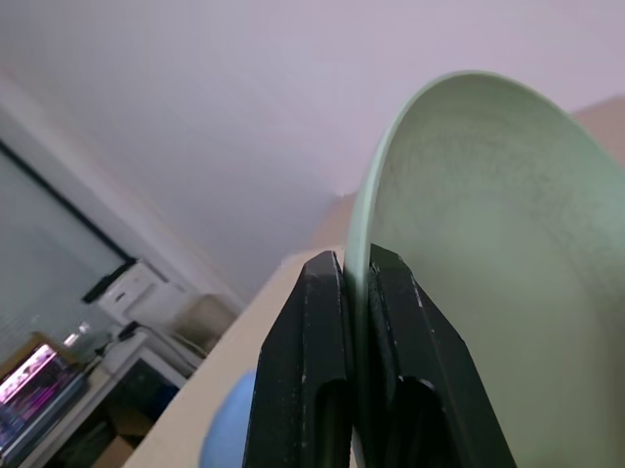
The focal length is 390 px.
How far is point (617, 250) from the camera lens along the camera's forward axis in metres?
0.174

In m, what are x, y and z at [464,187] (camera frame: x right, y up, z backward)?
(0.060, 0.018, -0.148)

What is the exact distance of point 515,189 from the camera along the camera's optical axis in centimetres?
16.5

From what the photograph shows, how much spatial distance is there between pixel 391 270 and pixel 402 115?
0.172 feet

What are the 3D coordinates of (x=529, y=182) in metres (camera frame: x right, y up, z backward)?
(0.098, 0.022, -0.168)

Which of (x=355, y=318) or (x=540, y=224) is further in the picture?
(x=540, y=224)

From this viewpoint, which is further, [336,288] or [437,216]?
[437,216]

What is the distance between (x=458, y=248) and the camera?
142 millimetres

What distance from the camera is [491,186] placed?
0.157 m

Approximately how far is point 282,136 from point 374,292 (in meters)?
0.841

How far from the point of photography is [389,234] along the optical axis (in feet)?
0.392

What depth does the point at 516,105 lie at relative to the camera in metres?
0.158

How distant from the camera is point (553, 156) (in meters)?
0.172

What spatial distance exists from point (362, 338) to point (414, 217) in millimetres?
69

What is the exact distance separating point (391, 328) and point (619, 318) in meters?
0.163

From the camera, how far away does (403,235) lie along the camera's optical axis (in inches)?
4.91

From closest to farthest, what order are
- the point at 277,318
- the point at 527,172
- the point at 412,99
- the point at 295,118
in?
the point at 277,318
the point at 412,99
the point at 527,172
the point at 295,118

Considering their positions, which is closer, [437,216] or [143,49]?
[437,216]

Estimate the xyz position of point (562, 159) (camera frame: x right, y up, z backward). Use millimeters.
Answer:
(116, 34, -173)

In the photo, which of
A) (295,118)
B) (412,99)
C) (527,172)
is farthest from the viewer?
(295,118)

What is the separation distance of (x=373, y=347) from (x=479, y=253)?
0.098 meters

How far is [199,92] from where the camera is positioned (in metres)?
0.898
